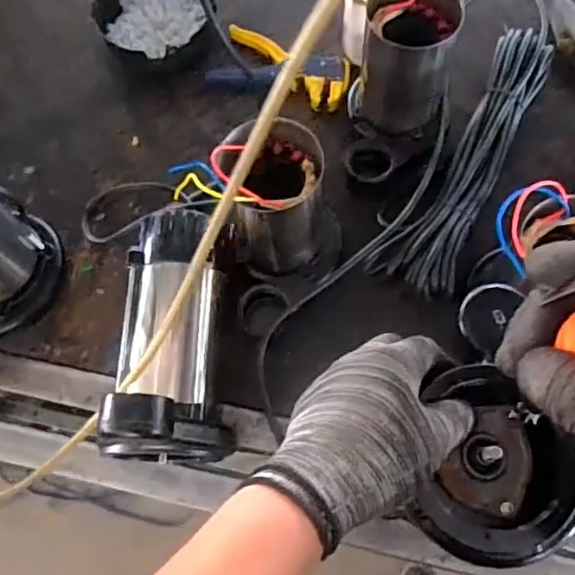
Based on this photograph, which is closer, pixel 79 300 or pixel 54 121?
pixel 79 300

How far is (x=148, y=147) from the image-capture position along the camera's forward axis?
73.1 centimetres

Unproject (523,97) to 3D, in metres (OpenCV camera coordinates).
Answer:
(0.269, -0.217, 0.673)

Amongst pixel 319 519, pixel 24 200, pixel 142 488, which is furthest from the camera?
pixel 24 200

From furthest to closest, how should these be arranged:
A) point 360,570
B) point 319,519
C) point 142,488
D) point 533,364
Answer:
point 360,570 > point 142,488 > point 319,519 > point 533,364

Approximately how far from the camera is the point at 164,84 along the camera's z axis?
0.75 metres

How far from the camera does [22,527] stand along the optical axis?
1.42 meters

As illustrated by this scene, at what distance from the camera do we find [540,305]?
276 mm

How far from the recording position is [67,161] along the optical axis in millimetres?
730

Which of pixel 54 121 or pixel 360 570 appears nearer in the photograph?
pixel 54 121

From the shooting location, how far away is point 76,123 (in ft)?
2.43

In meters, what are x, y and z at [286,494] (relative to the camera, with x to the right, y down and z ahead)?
(0.000, 0.102, 0.304)

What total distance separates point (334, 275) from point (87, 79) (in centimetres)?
40.5

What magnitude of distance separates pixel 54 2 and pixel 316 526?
2.444 ft

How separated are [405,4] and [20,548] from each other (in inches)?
55.59

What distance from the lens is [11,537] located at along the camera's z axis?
140.8 cm

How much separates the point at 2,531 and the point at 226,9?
48.88 inches

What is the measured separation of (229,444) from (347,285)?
199 mm

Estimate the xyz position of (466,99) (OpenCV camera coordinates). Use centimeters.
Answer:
(21.8, -23.0, 72.2)

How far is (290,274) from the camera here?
0.63 meters

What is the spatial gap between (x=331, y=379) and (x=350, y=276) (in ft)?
0.88

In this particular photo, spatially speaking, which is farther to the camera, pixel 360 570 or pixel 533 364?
pixel 360 570

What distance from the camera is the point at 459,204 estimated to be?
0.63 m
